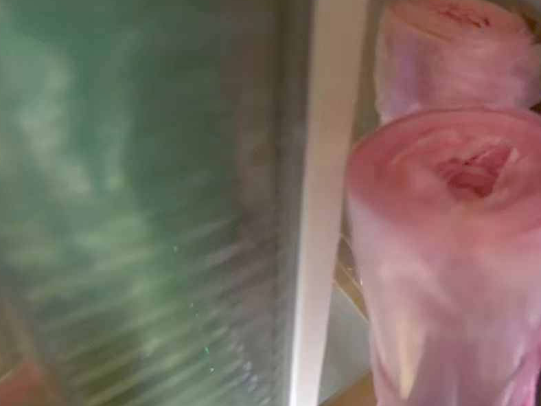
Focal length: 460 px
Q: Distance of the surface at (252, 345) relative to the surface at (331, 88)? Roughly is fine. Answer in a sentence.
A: They're about 6 cm apart.
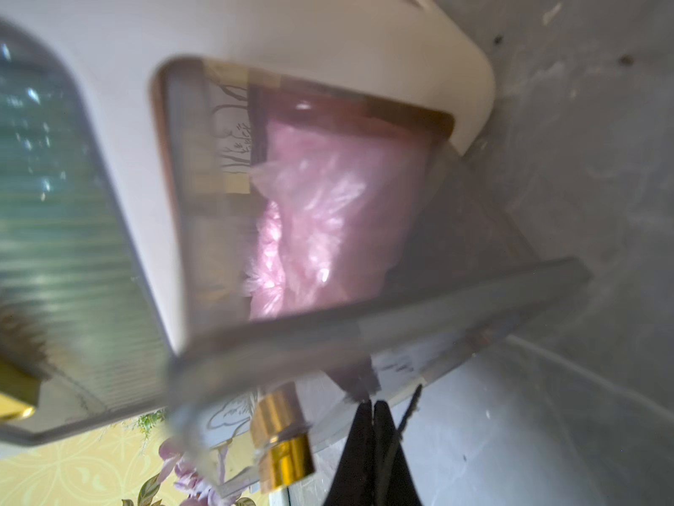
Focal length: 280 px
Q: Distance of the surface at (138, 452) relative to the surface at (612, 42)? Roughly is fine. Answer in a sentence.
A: They're about 86 cm apart.
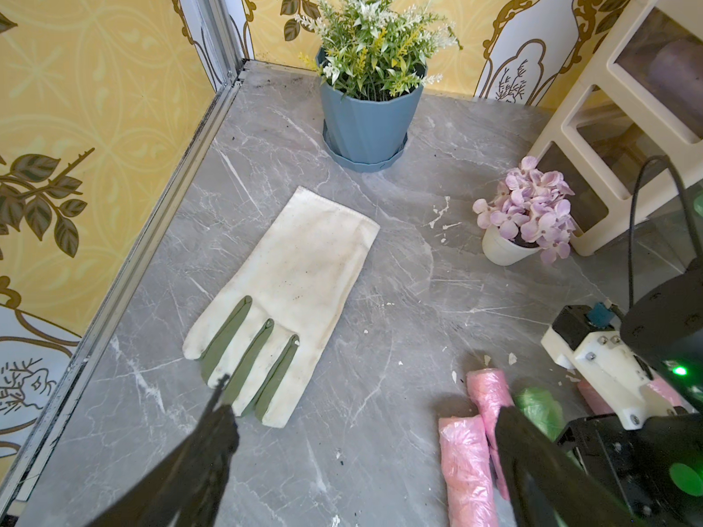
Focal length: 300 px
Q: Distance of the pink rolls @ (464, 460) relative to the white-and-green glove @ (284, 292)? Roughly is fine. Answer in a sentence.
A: They're about 24 cm apart.
